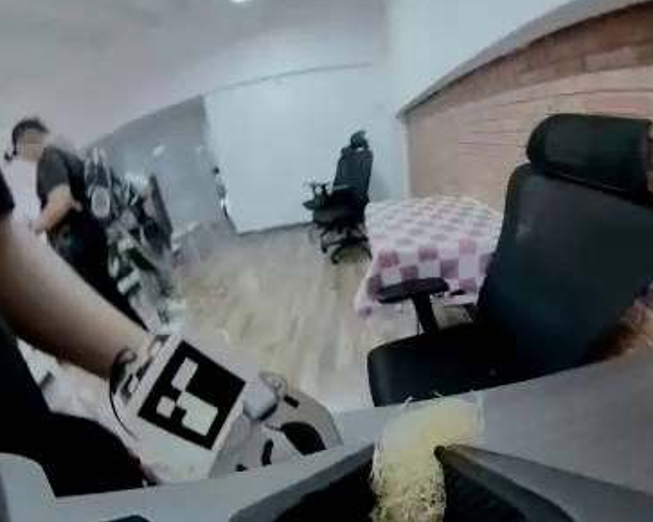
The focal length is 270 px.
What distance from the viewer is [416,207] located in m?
1.400

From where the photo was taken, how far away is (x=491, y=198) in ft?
4.014

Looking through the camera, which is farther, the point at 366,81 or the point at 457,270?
the point at 366,81

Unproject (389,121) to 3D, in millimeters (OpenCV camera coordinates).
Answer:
(770, -1946, 3584)

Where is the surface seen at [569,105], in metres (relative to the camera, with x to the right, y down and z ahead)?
(0.686, -0.528, 0.581)

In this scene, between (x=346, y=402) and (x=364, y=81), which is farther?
(x=364, y=81)

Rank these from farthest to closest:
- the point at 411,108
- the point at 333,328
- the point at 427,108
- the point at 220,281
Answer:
1. the point at 220,281
2. the point at 411,108
3. the point at 427,108
4. the point at 333,328

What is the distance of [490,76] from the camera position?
1063 millimetres

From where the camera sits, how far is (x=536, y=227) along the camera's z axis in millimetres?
608

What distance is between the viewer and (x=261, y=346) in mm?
1959

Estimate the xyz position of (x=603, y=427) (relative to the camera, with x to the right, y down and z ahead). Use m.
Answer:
(0.360, 0.216, 0.193)

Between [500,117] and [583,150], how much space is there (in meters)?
0.749

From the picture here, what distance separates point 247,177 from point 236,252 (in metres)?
1.147

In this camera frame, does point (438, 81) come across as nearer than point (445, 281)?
No

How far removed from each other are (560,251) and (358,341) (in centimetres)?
142.3

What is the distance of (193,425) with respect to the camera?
0.488 feet

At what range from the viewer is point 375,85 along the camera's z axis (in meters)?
3.436

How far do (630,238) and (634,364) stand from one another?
0.259 m

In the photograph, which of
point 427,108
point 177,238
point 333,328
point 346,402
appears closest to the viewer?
point 346,402

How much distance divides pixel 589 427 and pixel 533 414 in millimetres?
85

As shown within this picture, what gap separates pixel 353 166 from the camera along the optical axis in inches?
117.15

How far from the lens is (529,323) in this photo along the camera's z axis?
1.959 ft

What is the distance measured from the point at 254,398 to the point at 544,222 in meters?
0.775
